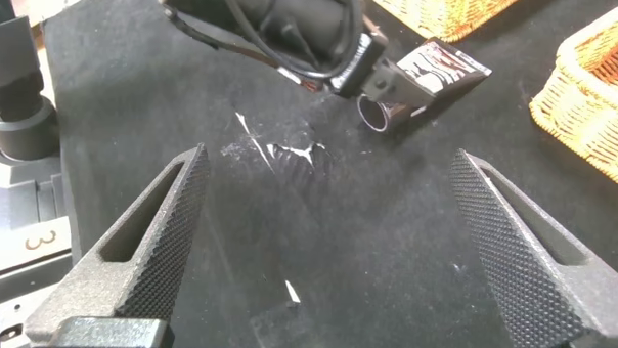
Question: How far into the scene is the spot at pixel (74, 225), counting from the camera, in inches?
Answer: 15.0

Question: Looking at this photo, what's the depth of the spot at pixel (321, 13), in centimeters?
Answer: 22.5

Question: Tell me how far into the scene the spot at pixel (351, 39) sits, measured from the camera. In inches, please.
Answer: 8.8

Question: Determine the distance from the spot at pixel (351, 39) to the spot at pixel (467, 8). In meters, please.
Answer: 0.194

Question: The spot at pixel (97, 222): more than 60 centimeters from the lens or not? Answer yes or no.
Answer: No.

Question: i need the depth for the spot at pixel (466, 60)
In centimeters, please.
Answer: 34.1

